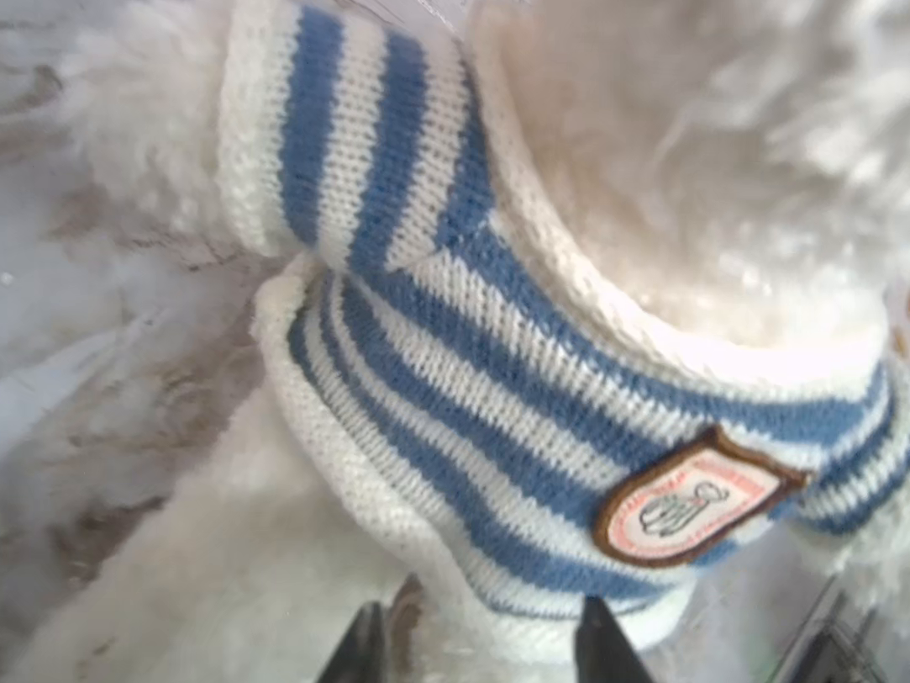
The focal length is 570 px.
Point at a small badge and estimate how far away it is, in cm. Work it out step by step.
Pixel: (679, 505)
Edge pixels: (608, 554), (762, 453)
Span in pixels = sqrt((762 - 608)^2 + (554 - 453)^2) = 184 px
True span ≈ 3.4 cm
Depth = focal length * true span / span in pixels = 570 * 3.4 / 184 = 10.5 cm
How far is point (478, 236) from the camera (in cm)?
9.1
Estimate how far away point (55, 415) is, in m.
0.167
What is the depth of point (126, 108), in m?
0.099
